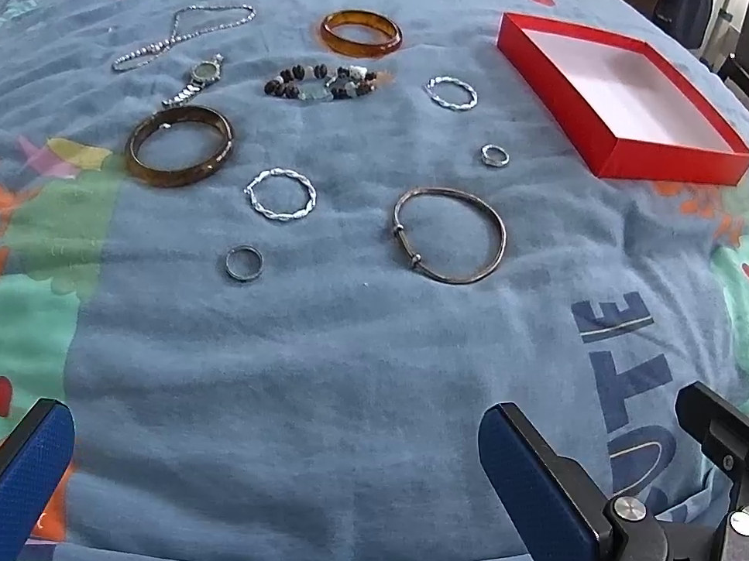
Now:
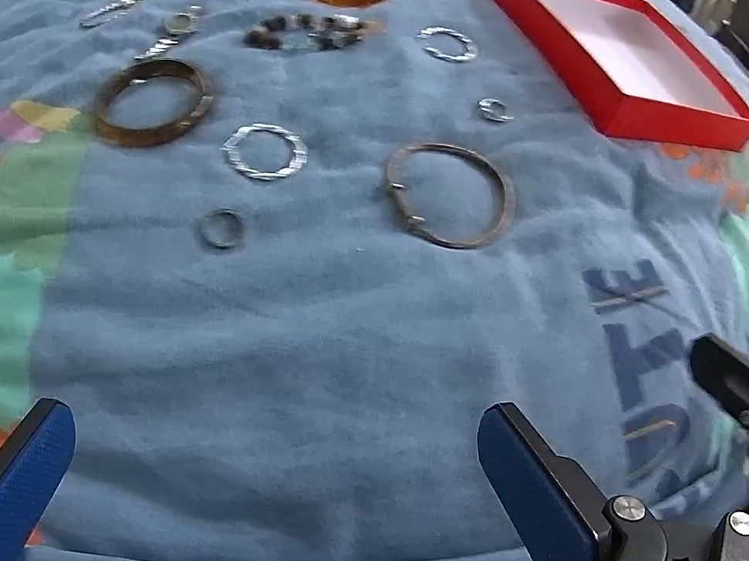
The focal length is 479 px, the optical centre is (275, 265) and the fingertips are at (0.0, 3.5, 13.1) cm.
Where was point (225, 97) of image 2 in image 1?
[246, 143]
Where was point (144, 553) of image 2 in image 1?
[166, 551]
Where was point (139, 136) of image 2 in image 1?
[168, 177]
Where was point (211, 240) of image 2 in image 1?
[232, 274]
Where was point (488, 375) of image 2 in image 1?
[480, 397]
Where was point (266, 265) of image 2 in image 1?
[281, 297]
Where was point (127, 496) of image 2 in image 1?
[153, 499]
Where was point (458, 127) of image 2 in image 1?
[459, 172]
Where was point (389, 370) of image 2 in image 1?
[388, 391]
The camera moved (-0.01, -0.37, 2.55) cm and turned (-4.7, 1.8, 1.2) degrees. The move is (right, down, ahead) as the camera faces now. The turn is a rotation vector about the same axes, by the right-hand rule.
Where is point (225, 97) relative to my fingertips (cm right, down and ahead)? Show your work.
Match in image 1: (246, 143)
Lens distortion: small
Without the rotation = (246, 143) rotated by (4.7, -1.8, -1.2) degrees = (227, 101)
Parallax in y = 101 - 97 = 4 px, too small to triangulate
Depth: about 27.9 cm
Right of the camera: about -3.0 cm
Down from the camera: about -10.3 cm
From the fingertips = (right, down, depth) - fingertips = (-3.0, -10.3, 27.9) - (0.0, 3.5, 13.1) = (-3.0, -13.8, 14.8) cm
Is that point where the fingertips would close? no
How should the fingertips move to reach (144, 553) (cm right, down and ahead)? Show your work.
Match in image 1: (166, 551)
Lens distortion: noticeable, but triangulation still works here
Without the rotation = (166, 551) rotated by (4.7, -1.8, -1.2) degrees = (161, 504)
Parallax in y = 504 - 553 = -49 px
Pixels from centre = 504 - 265 = 239 px
Depth = (focal length * move down - pixels from centre * move ahead) / parallax = (479 * (-0.37) - 239 * 2.55) / (-49) = (-177.23 - 609.45) / (-49) = -786.68 / (-49) = 16.1 cm
Right of the camera: about -5.2 cm
Down from the camera: about 11.6 cm
From the fingertips = (right, down, depth) - fingertips = (-5.2, 11.6, 16.1) - (0.0, 3.5, 13.1) = (-5.2, 8.1, 3.0) cm
Is that point where the fingertips would close? no
